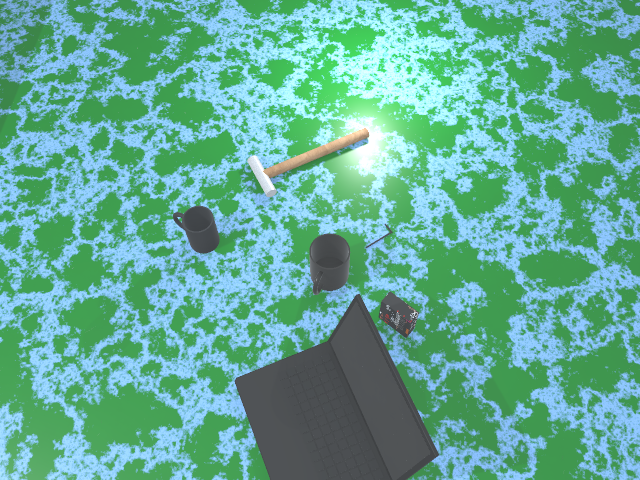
the mug at 199,222 observed depth (feet): 4.8
the box at 398,314 vs the hammer at 300,160 farther: hammer
distance from the box at 398,314 to the hammer at 300,160 (feet): 1.5
the spot at 407,105/the spot at 346,290 farther from lens: spot at 407,105
depth at the spot at 281,424 (feet): 4.1
